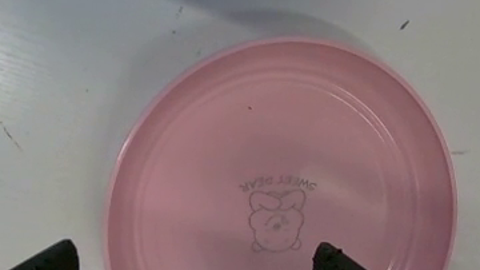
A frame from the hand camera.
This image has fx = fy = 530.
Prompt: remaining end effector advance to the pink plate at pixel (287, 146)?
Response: Approx. 0.125 m.

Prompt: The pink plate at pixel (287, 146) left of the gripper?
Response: No.

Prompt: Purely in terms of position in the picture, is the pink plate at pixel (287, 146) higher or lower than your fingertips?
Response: Higher.

